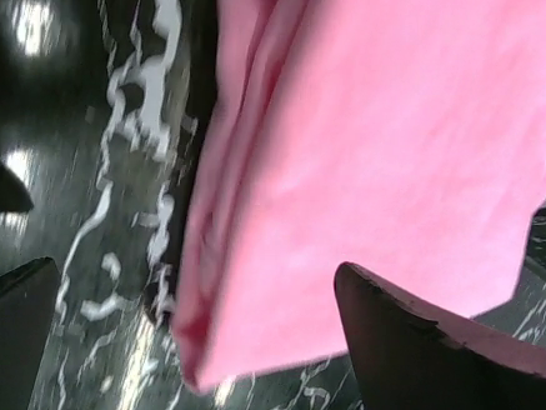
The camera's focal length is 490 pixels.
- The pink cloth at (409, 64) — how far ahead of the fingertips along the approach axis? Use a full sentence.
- The forward offset of the pink cloth from the gripper's fingertips along the approach axis is 6.5 centimetres.
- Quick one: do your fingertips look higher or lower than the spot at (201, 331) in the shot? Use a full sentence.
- In the shot, the fingertips appear higher than the spot at (201, 331).
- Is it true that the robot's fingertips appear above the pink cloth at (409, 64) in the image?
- No.
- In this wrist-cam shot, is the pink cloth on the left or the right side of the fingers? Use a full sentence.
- The side of the gripper that the pink cloth is on is the right.
